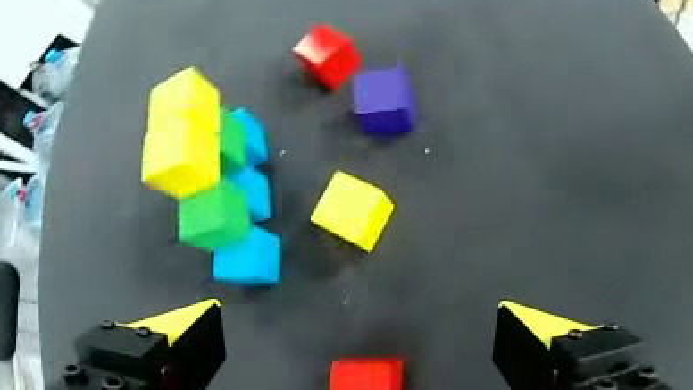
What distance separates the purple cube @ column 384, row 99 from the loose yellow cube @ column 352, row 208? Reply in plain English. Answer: Roughly 0.067 m.
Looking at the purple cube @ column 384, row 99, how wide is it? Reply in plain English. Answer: Approximately 0.035 m.
